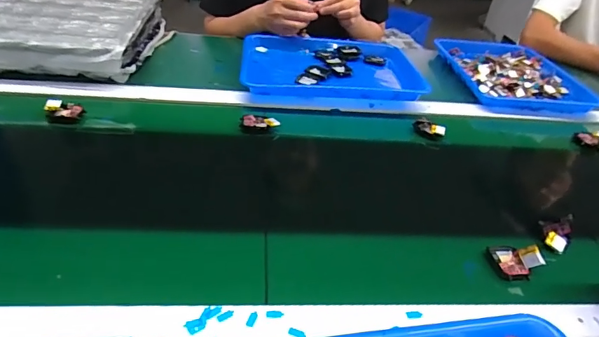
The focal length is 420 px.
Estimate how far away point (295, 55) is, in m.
0.810
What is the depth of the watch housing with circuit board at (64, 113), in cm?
63.6
